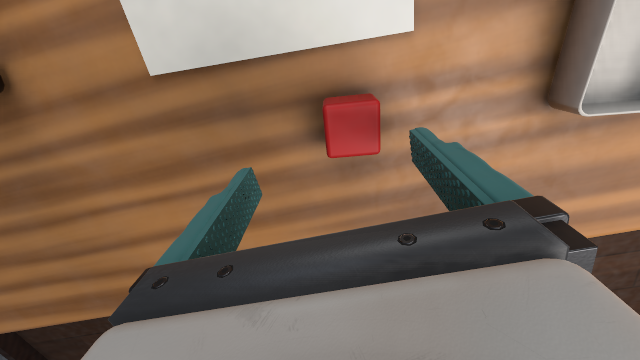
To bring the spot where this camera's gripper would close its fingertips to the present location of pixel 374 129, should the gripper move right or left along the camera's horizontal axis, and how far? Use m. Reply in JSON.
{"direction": "right", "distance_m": 0.034}

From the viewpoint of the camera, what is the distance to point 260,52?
21.3 centimetres

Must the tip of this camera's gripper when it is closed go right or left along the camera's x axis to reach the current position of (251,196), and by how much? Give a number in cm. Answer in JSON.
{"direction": "left", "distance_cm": 5.4}

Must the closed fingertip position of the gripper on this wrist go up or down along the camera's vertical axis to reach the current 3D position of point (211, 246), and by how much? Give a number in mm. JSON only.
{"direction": "down", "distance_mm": 41}

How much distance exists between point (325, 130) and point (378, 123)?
4.1 cm

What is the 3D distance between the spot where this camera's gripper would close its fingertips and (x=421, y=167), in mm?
60

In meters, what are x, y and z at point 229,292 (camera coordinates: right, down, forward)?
(-0.023, 0.028, 0.066)

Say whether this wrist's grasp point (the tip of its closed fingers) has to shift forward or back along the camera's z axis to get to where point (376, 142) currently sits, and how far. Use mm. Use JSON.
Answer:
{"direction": "forward", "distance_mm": 21}

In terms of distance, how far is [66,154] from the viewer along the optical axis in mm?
262

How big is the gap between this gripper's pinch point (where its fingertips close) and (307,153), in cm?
7.2

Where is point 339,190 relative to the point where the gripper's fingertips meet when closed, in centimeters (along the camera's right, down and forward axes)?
(1.2, 2.2, 8.5)

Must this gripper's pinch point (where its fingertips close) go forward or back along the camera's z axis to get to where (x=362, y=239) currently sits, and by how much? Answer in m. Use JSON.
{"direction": "back", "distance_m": 0.114}

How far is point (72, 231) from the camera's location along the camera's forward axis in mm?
306

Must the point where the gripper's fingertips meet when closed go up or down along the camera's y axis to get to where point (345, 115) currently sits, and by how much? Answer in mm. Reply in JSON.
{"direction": "up", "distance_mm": 38}

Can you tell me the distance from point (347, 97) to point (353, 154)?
48 millimetres

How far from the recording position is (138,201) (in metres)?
0.284

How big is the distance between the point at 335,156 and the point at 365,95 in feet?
0.184

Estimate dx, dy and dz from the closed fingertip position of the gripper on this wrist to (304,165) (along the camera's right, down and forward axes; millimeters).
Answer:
(-23, -3, 74)

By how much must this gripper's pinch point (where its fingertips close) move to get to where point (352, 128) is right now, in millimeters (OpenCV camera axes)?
(17, -29, 17)

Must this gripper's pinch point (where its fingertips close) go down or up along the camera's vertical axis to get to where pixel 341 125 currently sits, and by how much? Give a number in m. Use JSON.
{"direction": "up", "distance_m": 0.031}
